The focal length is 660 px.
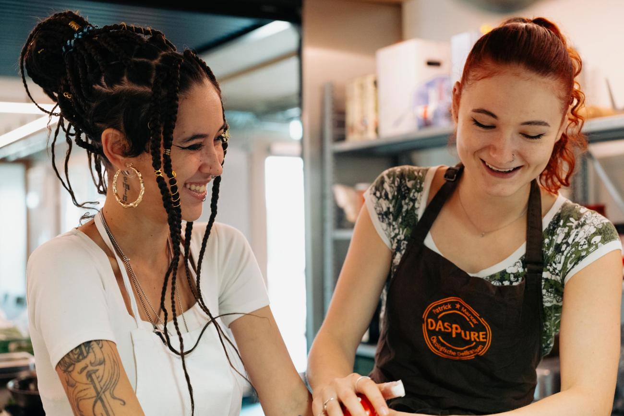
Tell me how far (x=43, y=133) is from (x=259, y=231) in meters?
1.78

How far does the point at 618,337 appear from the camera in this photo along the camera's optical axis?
1.28 m

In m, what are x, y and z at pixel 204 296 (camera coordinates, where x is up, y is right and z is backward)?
(-0.19, -0.23, -1.39)

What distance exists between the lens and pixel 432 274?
1.47 meters

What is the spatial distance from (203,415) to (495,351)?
0.61m

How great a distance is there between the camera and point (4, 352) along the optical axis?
2699 millimetres

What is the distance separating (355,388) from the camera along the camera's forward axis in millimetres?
1257

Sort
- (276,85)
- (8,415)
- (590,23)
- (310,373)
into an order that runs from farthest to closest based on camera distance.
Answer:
(276,85) → (590,23) → (8,415) → (310,373)

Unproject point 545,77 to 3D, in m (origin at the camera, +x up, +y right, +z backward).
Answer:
(0.25, 0.45, -1.29)

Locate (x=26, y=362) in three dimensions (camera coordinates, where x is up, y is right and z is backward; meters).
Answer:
(-0.56, -1.03, -2.39)

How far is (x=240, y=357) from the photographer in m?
1.44

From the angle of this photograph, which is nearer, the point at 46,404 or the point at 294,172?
the point at 46,404

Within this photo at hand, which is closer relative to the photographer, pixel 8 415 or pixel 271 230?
pixel 8 415

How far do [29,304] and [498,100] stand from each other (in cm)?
96

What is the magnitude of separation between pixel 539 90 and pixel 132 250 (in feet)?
2.81

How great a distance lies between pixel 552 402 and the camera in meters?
1.21

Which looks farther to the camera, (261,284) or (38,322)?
(261,284)

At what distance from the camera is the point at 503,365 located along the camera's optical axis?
1385 mm

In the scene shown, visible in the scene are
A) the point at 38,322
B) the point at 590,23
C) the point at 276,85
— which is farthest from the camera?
the point at 276,85

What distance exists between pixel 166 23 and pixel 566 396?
246cm

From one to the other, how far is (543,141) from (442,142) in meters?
1.45

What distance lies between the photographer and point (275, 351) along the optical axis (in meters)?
1.45

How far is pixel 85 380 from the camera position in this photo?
3.61 ft
